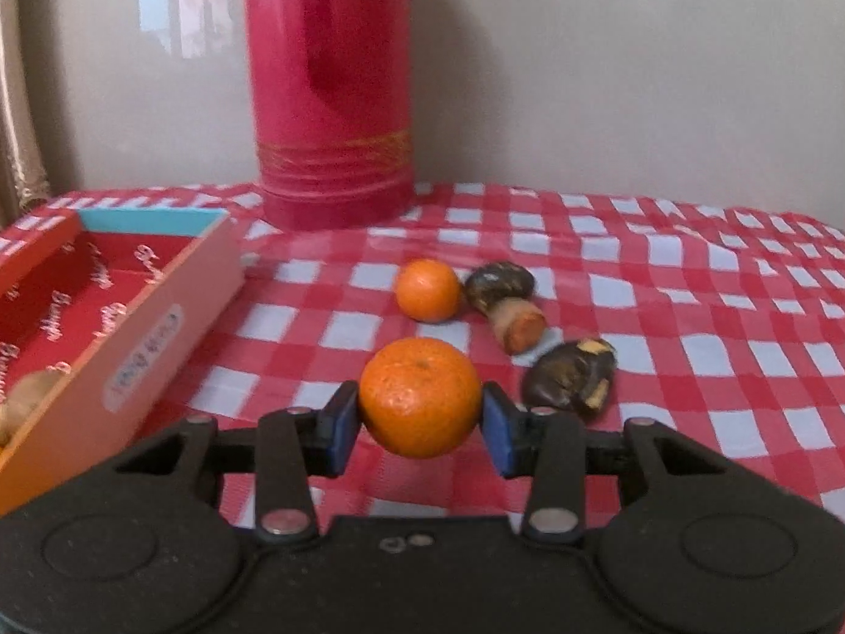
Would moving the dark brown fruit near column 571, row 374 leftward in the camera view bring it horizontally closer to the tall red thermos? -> yes
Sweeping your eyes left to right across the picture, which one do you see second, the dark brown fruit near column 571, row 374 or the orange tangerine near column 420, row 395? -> the dark brown fruit
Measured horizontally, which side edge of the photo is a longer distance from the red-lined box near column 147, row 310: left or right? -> right
